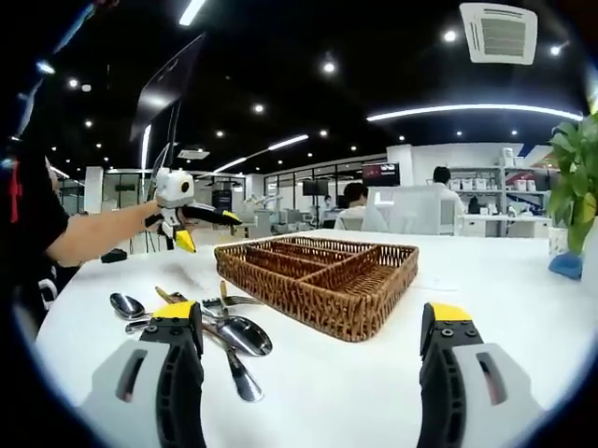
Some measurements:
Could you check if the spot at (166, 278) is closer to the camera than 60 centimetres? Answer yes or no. Yes.
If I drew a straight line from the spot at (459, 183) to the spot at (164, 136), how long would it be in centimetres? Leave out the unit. 730
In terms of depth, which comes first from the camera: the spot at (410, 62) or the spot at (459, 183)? spot at (410, 62)
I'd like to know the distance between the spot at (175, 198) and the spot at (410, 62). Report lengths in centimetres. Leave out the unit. 310
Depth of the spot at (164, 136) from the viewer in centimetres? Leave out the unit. 358
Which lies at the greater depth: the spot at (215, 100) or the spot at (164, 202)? spot at (215, 100)
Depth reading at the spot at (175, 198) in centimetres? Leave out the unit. 33
